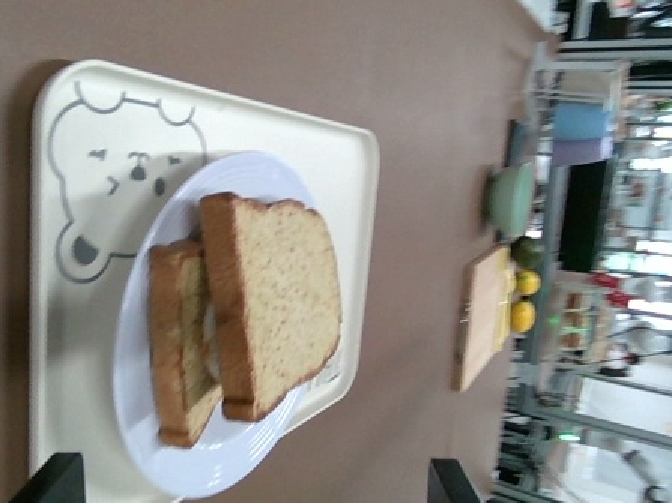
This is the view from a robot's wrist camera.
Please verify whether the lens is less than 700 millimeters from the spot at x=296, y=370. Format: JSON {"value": true}
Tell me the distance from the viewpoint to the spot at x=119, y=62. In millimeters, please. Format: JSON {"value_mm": 301}
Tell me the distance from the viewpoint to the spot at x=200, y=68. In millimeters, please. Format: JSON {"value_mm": 357}
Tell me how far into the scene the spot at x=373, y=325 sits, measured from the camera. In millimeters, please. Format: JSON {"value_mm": 668}
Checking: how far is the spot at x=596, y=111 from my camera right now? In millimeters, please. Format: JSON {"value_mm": 1222}
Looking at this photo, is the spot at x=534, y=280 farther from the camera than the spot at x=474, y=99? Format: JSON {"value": true}
